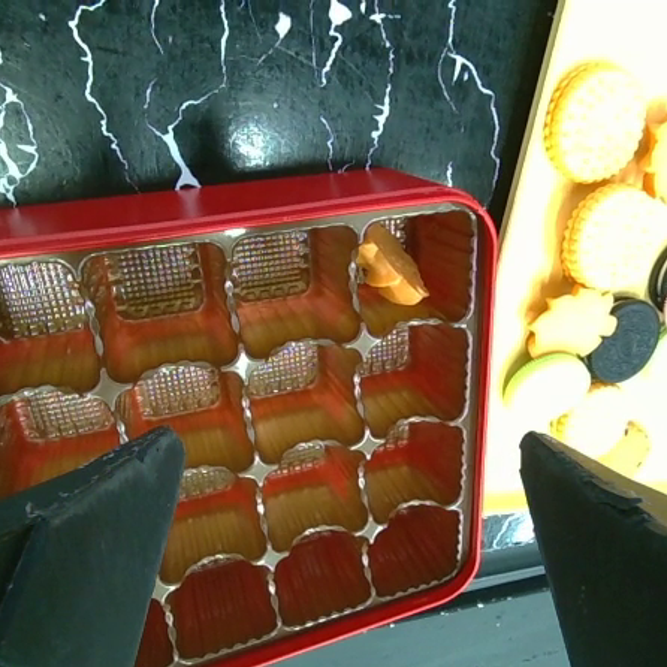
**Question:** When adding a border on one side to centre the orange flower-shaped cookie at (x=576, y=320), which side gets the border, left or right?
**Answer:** right

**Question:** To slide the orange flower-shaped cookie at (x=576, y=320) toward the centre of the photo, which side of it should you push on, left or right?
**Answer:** right

